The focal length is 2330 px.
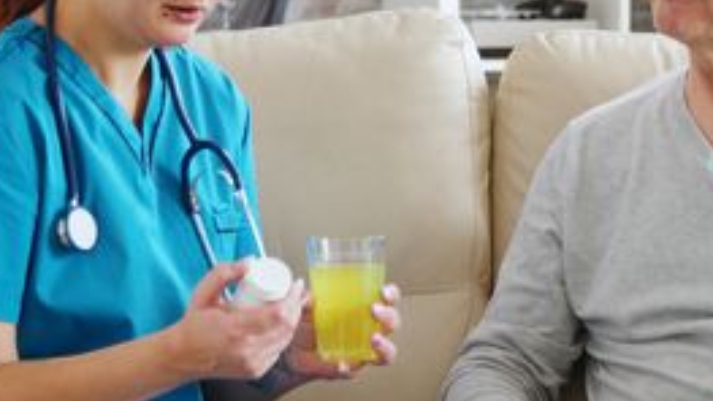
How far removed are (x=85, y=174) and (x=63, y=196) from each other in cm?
4

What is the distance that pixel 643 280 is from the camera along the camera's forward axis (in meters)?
2.48

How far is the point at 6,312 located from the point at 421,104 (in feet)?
2.51

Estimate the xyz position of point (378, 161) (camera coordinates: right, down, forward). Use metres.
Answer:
(0.03, -0.05, 2.71)

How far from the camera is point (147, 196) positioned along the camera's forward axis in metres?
2.29

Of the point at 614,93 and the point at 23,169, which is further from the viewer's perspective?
the point at 614,93

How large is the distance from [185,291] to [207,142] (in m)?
0.15

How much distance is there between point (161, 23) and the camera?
221 cm

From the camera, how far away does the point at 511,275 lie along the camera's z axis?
101 inches

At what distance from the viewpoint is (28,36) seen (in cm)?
226

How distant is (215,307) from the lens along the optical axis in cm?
203

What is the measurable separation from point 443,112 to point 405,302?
231 millimetres

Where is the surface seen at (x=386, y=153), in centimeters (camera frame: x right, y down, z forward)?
(3, -6, 271)

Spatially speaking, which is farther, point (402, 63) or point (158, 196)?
point (402, 63)

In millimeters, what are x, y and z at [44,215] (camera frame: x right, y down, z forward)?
(-288, 14, 2187)

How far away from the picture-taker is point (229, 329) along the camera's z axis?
2.01 meters

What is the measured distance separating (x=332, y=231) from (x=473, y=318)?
20 cm

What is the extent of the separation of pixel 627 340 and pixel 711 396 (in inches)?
5.1

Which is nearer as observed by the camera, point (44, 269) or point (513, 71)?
point (44, 269)

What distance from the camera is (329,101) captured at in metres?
2.72

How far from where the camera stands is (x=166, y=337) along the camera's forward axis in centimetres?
204
